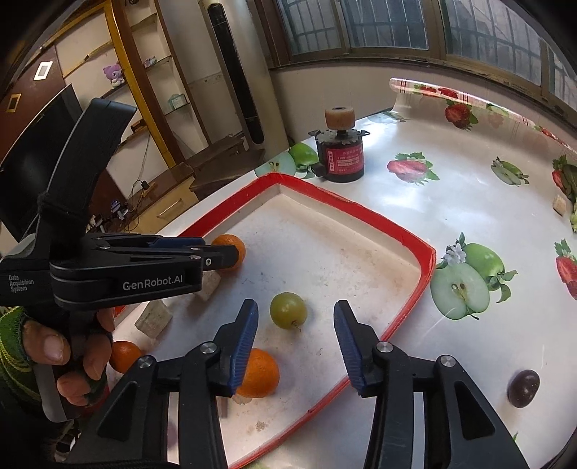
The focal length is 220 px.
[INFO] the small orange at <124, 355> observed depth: 13.3 centimeters
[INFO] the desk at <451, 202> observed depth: 20.4 centimeters
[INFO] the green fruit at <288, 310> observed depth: 14.6 centimeters
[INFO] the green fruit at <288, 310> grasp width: 2.6 centimeters
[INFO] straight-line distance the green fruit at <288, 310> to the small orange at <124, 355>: 15.1 centimeters
